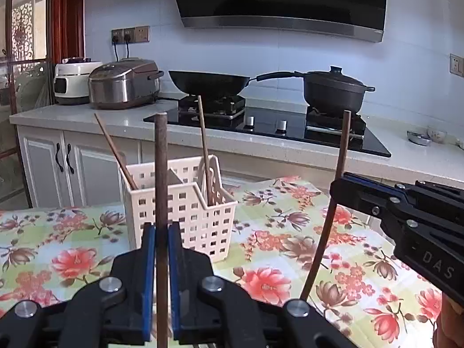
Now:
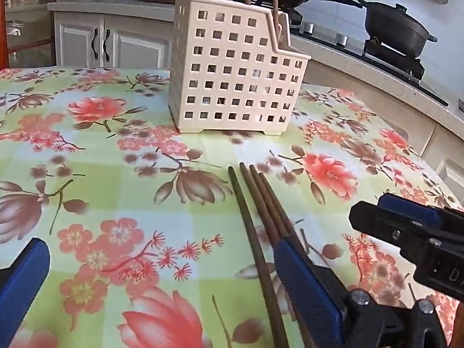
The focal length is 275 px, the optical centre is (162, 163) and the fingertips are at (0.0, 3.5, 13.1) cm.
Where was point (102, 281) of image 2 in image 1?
out of view
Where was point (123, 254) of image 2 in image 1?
out of view
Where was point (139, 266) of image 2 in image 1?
out of view
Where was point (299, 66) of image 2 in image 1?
[229, 211]
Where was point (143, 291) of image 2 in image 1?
out of view
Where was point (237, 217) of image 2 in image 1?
[188, 345]
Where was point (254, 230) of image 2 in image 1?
out of view
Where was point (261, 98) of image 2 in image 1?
[201, 242]
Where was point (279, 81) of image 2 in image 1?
[213, 227]
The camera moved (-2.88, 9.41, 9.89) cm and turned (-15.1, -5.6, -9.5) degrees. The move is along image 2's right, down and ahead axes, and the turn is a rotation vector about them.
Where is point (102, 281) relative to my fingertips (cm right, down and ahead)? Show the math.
Match in image 1: out of view, so can't triangulate
Estimated depth ≈ 15.6 cm
Right of the camera ≈ -3.7 cm
Down from the camera ≈ 7.2 cm
From the fingertips = (right, down, depth) - fingertips = (-3.7, 7.2, 15.6) - (0.0, 3.5, 13.1) = (-3.7, 3.7, 2.5) cm
Between the fingers? no
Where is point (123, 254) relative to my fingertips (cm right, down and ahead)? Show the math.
Match in image 1: out of view, so can't triangulate
Estimated depth ≈ 17.3 cm
Right of the camera ≈ -2.6 cm
Down from the camera ≈ 6.0 cm
From the fingertips = (right, down, depth) - fingertips = (-2.6, 6.0, 17.3) - (0.0, 3.5, 13.1) = (-2.6, 2.5, 4.2) cm
Between the fingers? no
